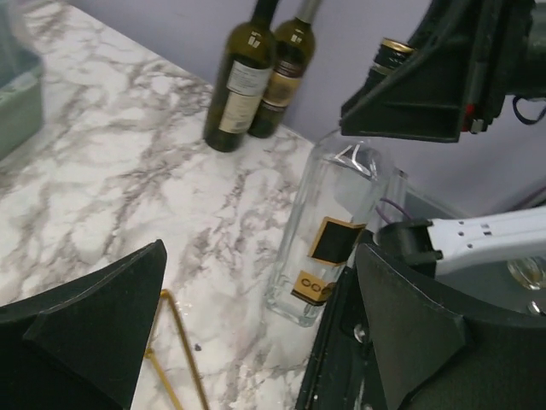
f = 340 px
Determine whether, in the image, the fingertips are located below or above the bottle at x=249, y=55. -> In the image, the fingertips are below the bottle at x=249, y=55.
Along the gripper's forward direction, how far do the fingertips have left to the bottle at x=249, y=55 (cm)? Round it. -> Around 36 centimetres to go.
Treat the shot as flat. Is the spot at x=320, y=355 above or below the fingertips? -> In the shot, the spot at x=320, y=355 is below the fingertips.
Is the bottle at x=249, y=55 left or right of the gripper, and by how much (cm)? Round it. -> It's 3 centimetres to the left.
